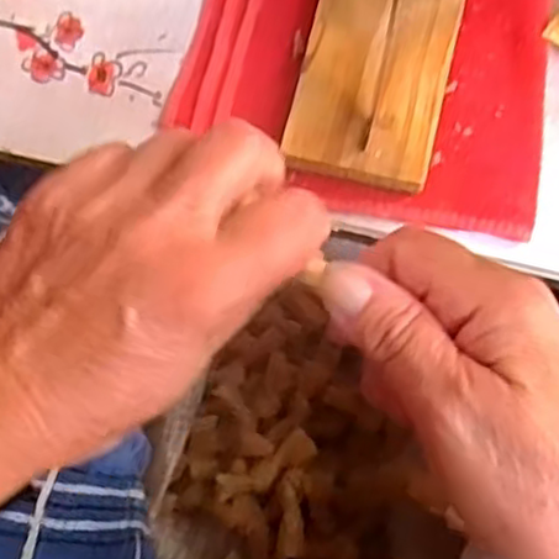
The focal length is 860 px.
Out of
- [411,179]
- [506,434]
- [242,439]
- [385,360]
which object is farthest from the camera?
[242,439]

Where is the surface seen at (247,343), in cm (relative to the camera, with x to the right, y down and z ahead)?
(-2.4, 4.8, 65.0)

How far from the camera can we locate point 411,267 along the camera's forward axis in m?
0.257

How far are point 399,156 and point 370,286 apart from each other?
0.108m

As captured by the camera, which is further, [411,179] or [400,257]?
[411,179]

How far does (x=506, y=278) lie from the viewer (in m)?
0.239

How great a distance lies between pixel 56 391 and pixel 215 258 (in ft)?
0.199

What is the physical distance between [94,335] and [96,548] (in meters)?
0.200

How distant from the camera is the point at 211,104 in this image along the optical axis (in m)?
0.370

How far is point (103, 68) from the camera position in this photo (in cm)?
38.7

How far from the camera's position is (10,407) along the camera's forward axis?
0.833 ft

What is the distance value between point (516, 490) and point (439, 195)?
0.544 ft

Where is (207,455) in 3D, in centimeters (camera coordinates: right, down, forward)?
(-4.9, 12.1, 59.8)

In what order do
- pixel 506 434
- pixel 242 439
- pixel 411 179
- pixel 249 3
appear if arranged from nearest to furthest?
pixel 506 434 → pixel 411 179 → pixel 249 3 → pixel 242 439

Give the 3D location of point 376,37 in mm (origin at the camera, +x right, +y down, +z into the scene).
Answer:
(41, -101, 357)

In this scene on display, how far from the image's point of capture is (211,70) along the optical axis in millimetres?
375

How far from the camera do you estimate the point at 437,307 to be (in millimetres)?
248

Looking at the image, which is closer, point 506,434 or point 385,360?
point 506,434

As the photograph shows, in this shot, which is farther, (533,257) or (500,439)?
(533,257)

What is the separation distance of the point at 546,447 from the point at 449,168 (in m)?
0.168

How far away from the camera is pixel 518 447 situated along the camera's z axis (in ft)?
0.715

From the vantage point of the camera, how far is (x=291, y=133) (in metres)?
0.349

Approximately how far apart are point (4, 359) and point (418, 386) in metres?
0.120
